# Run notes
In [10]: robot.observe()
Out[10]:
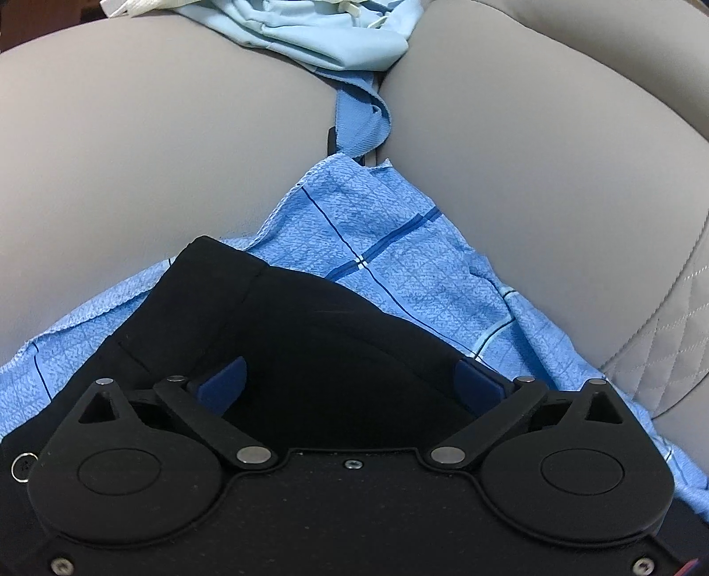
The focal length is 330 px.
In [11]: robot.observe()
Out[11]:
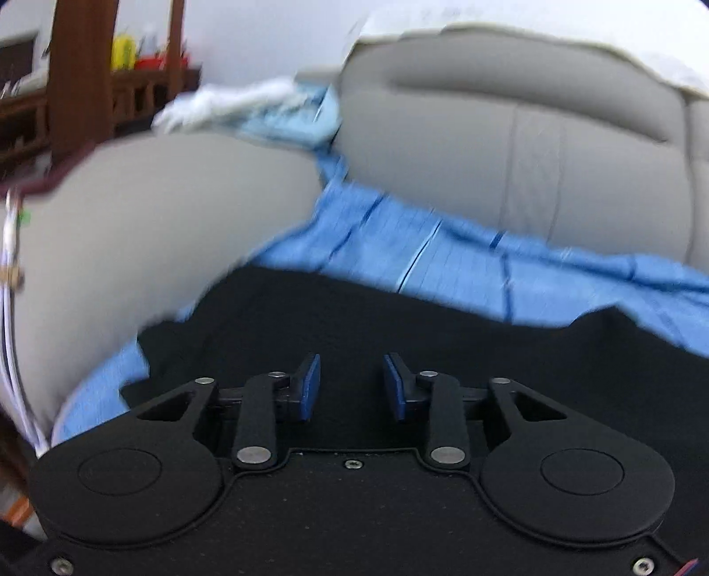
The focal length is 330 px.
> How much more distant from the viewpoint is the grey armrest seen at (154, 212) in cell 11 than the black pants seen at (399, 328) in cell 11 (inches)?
2.7
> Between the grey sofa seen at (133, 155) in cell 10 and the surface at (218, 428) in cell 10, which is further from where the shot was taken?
grey sofa seen at (133, 155) in cell 10
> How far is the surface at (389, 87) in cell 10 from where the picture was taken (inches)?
11.0
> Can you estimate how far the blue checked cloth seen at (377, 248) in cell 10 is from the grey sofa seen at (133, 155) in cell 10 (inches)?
7.0
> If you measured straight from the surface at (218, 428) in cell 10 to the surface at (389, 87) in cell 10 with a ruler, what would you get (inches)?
12.2
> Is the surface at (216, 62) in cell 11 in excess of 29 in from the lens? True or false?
true
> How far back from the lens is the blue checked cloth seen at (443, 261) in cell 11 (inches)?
15.0
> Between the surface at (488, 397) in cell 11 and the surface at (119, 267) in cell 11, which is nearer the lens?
surface at (488, 397) in cell 11
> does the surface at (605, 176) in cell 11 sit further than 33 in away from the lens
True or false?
false
